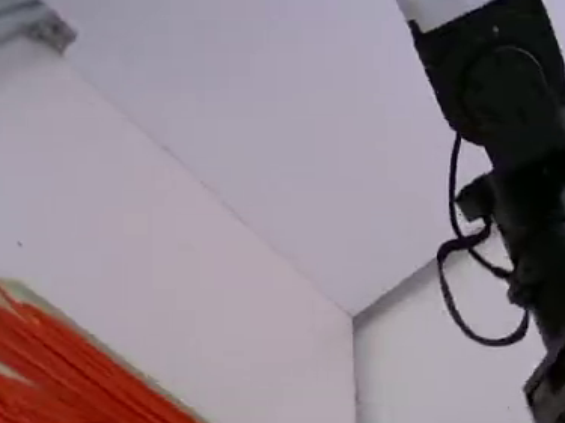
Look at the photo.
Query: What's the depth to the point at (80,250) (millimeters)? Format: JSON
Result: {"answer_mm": 624}
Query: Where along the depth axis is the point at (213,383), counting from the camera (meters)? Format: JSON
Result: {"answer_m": 0.639}
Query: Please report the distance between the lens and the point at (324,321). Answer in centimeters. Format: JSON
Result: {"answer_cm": 94.0}
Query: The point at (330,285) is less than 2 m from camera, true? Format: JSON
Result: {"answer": true}
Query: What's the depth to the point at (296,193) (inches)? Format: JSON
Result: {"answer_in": 36.5}
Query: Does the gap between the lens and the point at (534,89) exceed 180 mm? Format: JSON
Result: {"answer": true}
